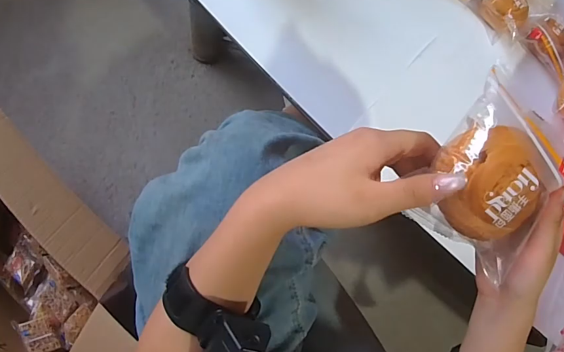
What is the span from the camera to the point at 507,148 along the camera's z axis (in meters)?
0.217

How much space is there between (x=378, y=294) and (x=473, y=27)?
0.629 meters

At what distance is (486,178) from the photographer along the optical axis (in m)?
0.222

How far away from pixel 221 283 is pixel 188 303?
0.029 meters

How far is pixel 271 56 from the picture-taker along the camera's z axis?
0.456 meters

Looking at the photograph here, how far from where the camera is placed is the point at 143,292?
34.8 cm

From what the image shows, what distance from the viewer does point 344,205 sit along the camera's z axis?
23.5 centimetres

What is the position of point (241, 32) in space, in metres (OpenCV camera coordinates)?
(-0.053, -0.166, 0.456)

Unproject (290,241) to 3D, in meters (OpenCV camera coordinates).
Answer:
(0.006, 0.053, 0.326)

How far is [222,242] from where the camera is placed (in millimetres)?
265

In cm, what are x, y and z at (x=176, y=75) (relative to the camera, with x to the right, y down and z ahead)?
(-25.0, -21.9, 88.4)

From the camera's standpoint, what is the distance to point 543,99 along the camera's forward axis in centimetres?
50.3

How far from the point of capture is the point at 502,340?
11.11 inches

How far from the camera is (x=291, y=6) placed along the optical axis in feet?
1.548

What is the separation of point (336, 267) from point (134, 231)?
2.110ft
